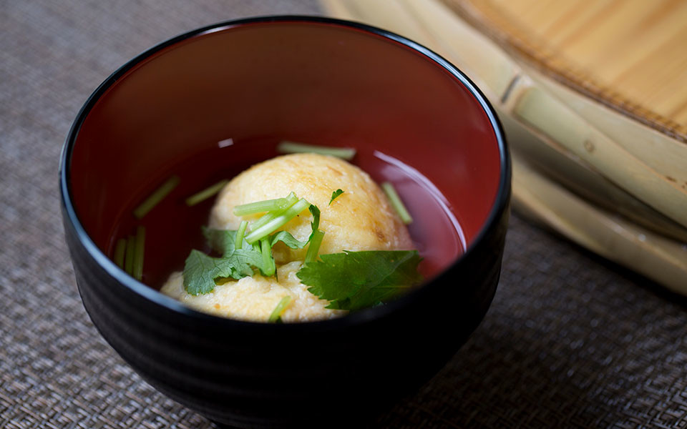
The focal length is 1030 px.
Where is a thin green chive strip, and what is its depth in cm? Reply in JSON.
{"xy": [316, 150], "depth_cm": 31.5}
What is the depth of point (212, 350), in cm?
22.9
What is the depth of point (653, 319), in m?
0.333
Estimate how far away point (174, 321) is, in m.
0.227
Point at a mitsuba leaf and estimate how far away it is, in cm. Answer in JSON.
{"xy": [361, 277], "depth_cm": 26.1}
